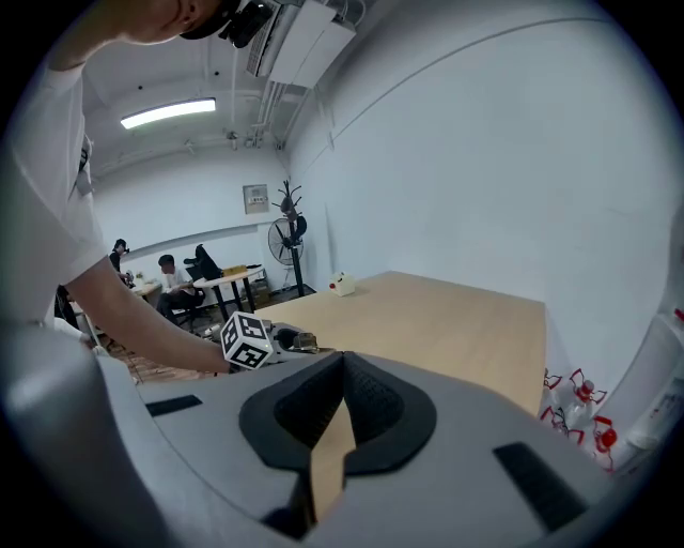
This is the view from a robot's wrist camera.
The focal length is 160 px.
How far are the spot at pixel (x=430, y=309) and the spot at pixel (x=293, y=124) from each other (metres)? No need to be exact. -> About 3.4 m
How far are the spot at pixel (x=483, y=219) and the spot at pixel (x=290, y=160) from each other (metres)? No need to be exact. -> About 3.5 m
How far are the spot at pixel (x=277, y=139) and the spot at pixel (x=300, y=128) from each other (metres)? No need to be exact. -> About 0.8 m
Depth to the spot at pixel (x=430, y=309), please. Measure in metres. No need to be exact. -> About 0.6 m
